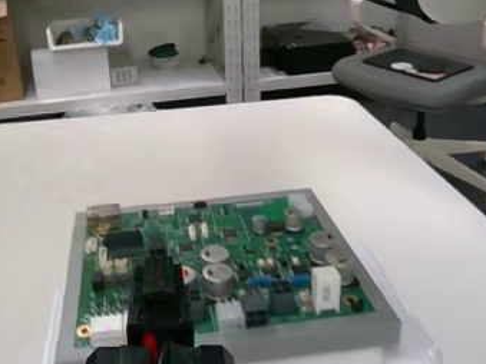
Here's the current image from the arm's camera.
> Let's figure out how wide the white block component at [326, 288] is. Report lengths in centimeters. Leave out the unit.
1.6
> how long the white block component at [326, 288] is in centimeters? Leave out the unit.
2.5
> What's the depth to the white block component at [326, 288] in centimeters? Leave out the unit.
32.5
